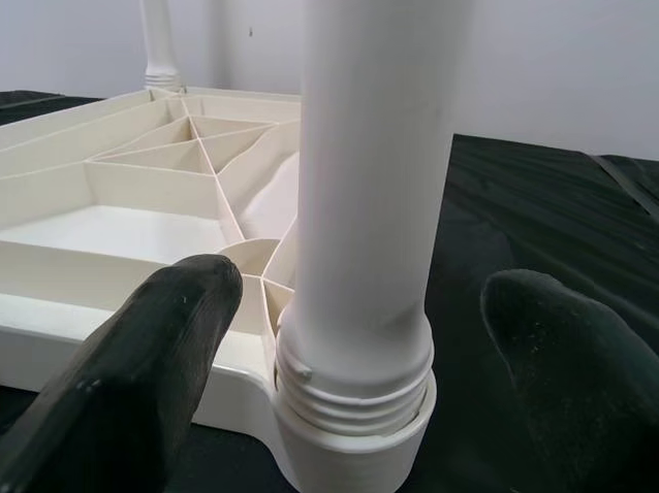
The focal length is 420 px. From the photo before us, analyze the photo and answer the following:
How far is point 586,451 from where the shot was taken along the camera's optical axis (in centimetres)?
6.5

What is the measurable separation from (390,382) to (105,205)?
0.27 meters

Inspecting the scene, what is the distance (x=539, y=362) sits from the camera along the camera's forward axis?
7.9 centimetres

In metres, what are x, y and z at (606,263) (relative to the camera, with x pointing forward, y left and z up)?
(0.283, -0.188, -0.012)

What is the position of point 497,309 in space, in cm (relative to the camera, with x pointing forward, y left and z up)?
(9.4, -3.8, -1.4)

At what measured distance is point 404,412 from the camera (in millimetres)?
120

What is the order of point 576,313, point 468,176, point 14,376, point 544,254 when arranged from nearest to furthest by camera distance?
point 576,313 → point 14,376 → point 544,254 → point 468,176

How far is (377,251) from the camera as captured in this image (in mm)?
95

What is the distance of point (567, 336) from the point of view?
71 mm

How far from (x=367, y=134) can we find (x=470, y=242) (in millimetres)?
233

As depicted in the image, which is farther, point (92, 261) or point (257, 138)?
point (257, 138)

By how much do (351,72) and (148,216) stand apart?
251 millimetres

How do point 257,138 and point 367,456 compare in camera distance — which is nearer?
point 367,456

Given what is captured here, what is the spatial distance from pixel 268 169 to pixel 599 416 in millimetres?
324

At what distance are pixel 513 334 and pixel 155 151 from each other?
31.6cm

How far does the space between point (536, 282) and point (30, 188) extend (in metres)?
0.31

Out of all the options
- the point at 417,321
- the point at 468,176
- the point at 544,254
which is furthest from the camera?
the point at 468,176

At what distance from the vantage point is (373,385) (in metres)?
0.11

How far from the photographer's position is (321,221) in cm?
9.6

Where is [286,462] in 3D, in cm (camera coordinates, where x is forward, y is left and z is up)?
(13.4, 1.4, -6.9)

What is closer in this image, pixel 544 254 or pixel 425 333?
pixel 425 333

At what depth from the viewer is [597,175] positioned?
0.47 meters

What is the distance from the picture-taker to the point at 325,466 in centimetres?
12.2
